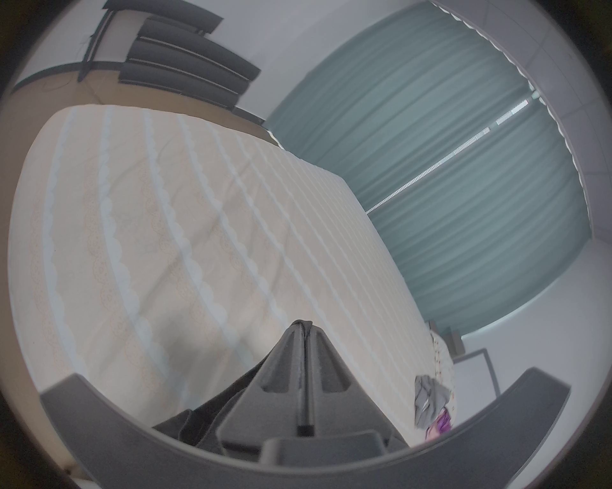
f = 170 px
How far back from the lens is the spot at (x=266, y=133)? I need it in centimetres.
176.6 cm.
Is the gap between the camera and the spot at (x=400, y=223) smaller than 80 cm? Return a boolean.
False
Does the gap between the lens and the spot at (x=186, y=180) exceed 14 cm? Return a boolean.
True
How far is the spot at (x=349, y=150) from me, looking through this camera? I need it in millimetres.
1407 mm.
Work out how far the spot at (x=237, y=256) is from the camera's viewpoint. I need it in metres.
0.222 m.
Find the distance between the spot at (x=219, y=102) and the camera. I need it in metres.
1.188 m.
